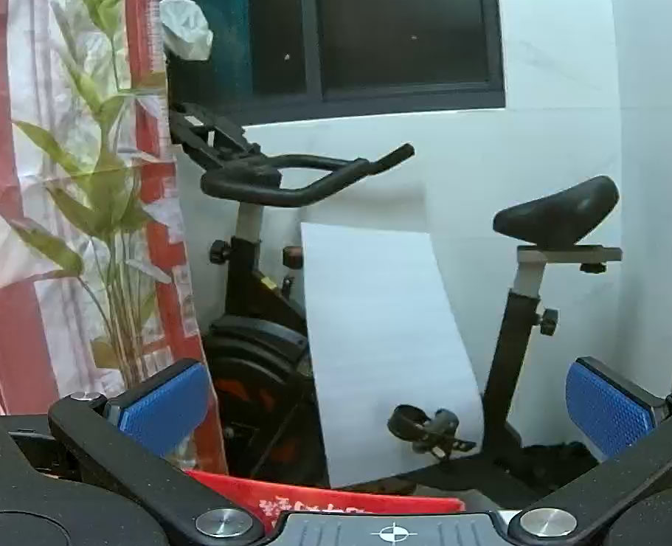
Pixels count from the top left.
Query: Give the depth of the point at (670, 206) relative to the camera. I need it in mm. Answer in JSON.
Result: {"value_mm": 774}
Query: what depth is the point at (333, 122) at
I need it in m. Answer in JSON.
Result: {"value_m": 1.337}
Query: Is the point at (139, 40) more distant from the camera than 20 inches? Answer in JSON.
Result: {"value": true}
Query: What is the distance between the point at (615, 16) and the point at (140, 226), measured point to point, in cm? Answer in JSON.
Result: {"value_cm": 110.4}
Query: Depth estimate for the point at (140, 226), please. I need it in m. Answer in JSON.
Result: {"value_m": 0.955}
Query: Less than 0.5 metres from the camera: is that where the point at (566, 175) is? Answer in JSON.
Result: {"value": false}
